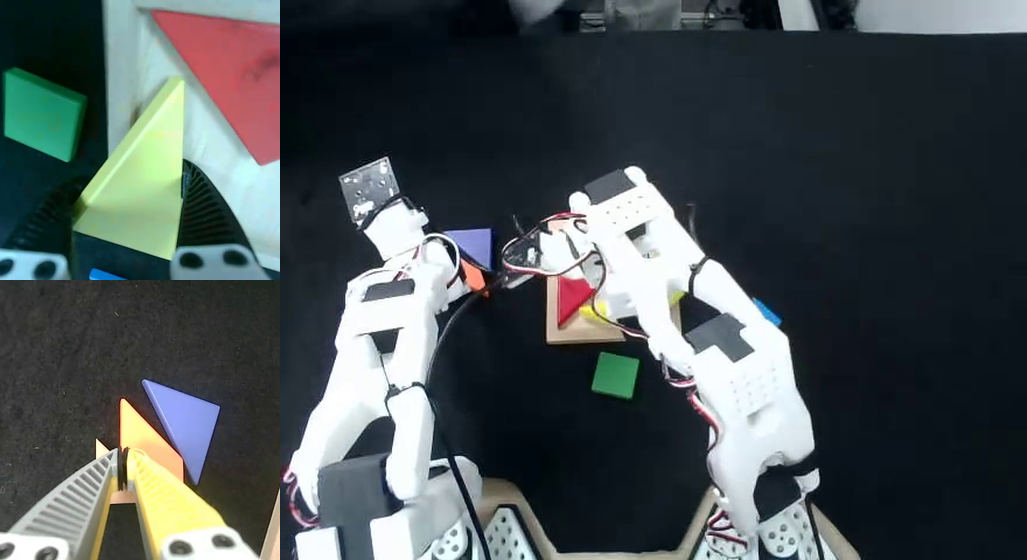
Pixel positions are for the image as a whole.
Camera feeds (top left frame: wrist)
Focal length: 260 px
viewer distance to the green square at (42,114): 0.117 meters
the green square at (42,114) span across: 0.036 meters
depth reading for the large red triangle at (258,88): 0.090 meters
